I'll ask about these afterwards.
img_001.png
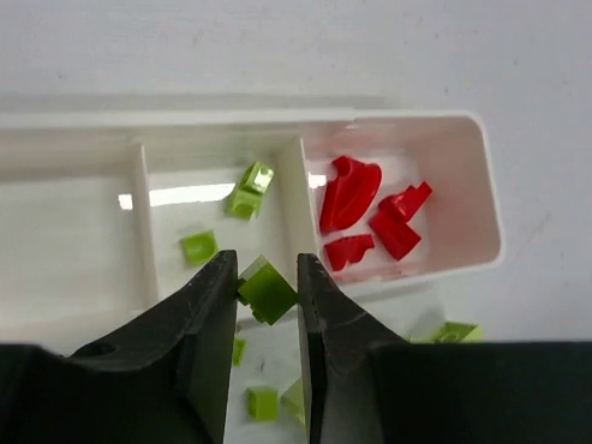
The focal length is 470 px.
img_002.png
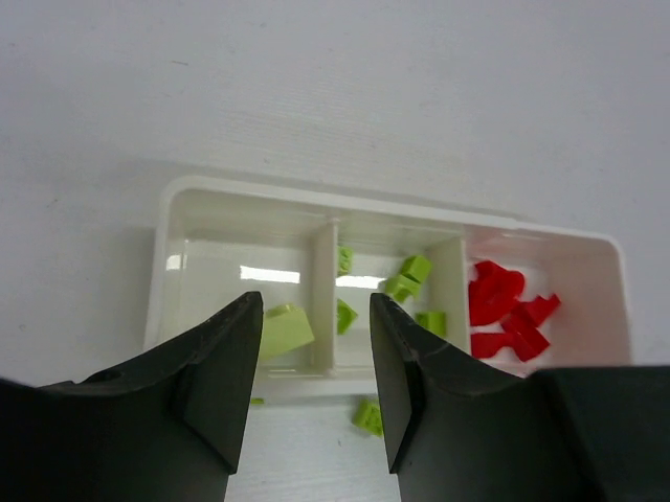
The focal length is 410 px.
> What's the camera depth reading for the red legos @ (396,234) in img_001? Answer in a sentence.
The depth of the red legos @ (396,234) in img_001 is 310 mm.
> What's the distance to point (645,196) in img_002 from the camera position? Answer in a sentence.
The range from the camera to point (645,196) in img_002 is 397 mm.
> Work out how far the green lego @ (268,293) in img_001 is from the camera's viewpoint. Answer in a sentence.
The photo places the green lego @ (268,293) in img_001 at a depth of 146 mm.
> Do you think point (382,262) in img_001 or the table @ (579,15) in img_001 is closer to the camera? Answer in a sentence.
Between the table @ (579,15) in img_001 and point (382,262) in img_001, the nearer to the camera turns out to be point (382,262) in img_001.
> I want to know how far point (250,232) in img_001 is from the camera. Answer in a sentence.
The camera is separated from point (250,232) in img_001 by 282 mm.
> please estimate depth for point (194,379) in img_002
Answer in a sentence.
The camera is separated from point (194,379) in img_002 by 78 mm.
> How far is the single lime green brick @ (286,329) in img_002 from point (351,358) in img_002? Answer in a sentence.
Measured point to point, the single lime green brick @ (286,329) in img_002 and point (351,358) in img_002 are 62 mm apart.
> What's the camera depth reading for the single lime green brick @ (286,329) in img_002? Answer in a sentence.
The photo places the single lime green brick @ (286,329) in img_002 at a depth of 214 mm.
